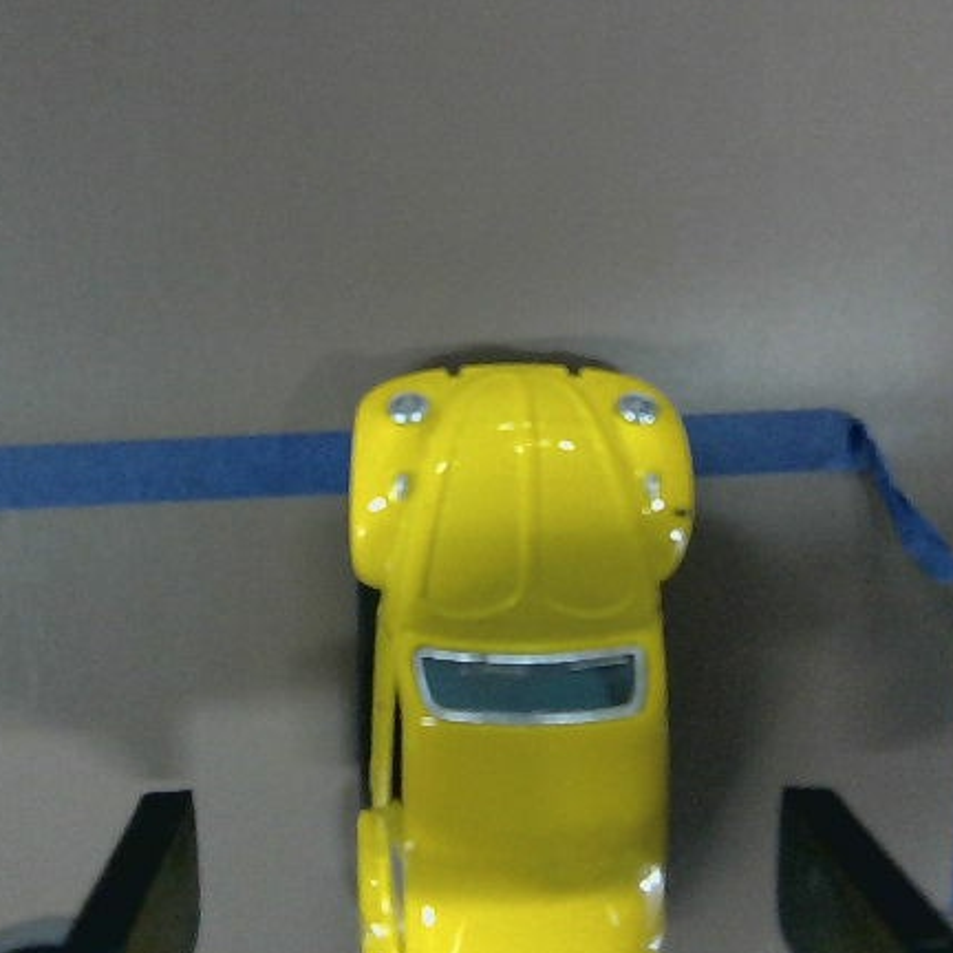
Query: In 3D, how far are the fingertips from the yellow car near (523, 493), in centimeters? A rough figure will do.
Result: 5 cm
